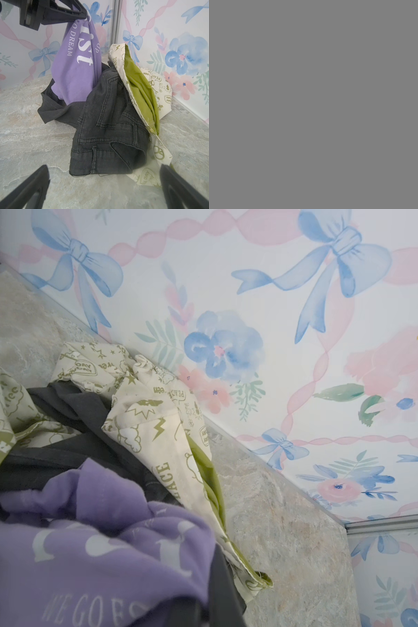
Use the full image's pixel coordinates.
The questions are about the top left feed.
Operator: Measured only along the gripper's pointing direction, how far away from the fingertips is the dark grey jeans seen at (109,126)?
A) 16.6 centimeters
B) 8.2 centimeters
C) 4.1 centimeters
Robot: A) 16.6 centimeters
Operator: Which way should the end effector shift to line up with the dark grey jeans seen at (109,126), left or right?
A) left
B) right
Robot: B) right
